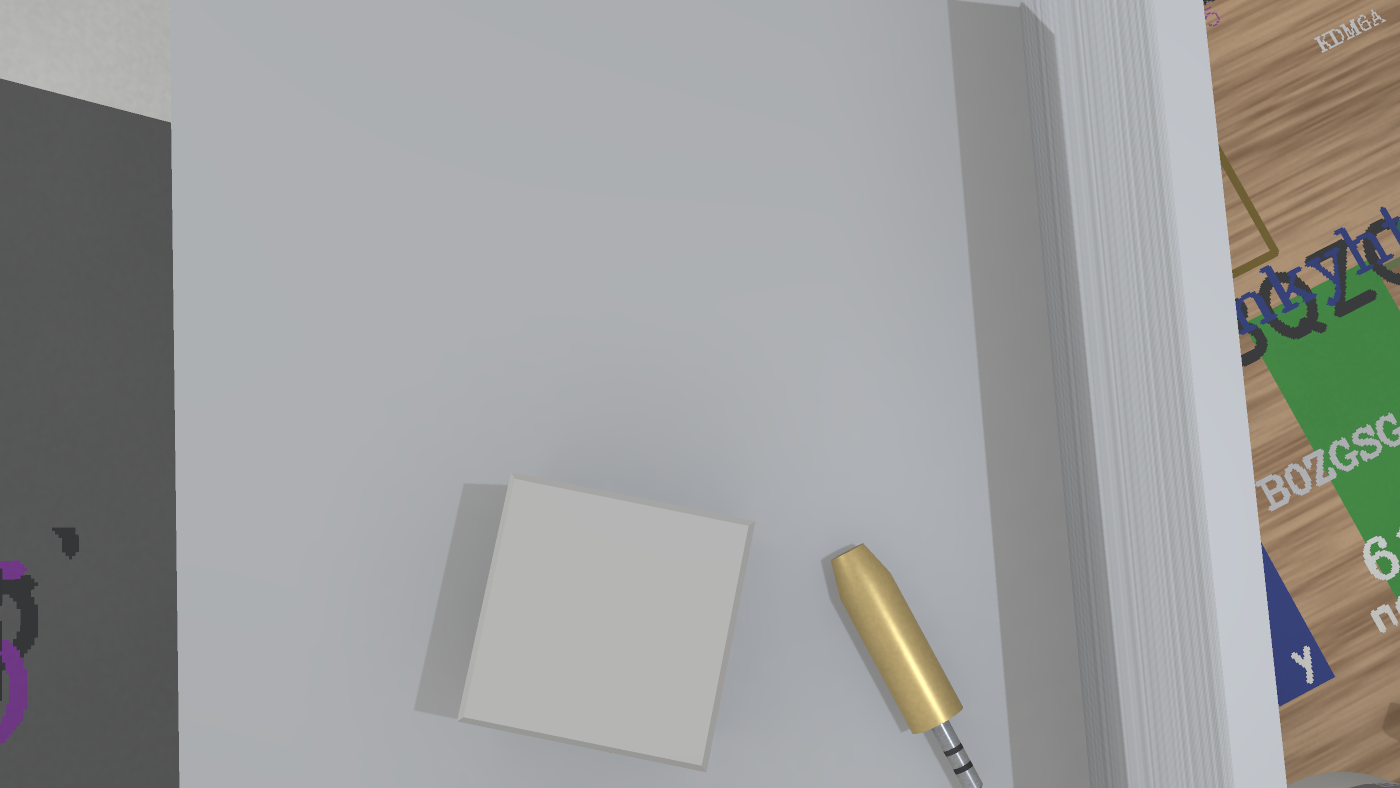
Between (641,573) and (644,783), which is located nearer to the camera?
(641,573)

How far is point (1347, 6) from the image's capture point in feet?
0.925

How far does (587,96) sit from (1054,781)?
15.5 cm

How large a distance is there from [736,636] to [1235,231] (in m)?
0.124

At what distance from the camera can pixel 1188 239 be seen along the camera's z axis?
19.9cm

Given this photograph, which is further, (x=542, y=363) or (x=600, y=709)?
(x=542, y=363)

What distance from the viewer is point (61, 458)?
0.143 meters

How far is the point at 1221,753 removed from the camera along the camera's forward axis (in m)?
0.194

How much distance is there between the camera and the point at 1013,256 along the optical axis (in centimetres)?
27.2

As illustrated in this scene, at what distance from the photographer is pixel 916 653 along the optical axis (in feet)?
0.831

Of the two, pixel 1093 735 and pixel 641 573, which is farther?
pixel 1093 735

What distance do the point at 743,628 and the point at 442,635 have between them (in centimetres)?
5.5

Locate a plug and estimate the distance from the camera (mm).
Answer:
[901, 653], 253 mm

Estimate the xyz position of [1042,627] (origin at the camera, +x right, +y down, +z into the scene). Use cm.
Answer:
(6.3, 4.3, 26.4)

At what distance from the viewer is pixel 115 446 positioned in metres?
0.148

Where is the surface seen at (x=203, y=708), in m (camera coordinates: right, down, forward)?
(-0.091, 0.057, 0.261)

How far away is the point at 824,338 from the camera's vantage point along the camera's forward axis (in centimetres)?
27.0

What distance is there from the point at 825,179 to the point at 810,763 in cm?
10.9
